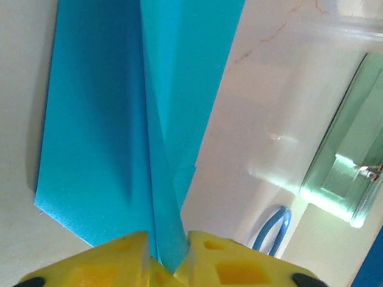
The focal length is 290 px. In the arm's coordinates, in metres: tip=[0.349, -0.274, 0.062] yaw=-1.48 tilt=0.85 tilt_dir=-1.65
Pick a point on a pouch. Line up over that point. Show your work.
Pouch: pixel (358, 160)
Spot straight below the gripper: (96, 193)
Error right in the image ≈ 0.368 m
Error up in the image ≈ -0.169 m (measured parallel to the ground, though from here the point appears above the landing spot)
Image right, in the arm's axes = (cos(yaw), sin(yaw)) = (cos(-1.48), sin(-1.48)) = (0.091, -0.996)
Image up, in the arm's axes = (-sin(yaw), cos(yaw)) = (0.996, 0.091)
Move = error right × image right + error up × image up = 0.368 × (0.091, -0.996) + (-0.169) × (0.996, 0.091) = (-0.135, -0.382) m
Target = tip + move = (0.349, -0.274) + (-0.135, -0.382) = (0.214, -0.656) m
Distance to move = √((-0.135)² + (-0.382)²) = 0.405 m
Already lined up (within 0.02 m)? 0.405 ≥ 0.02, so no
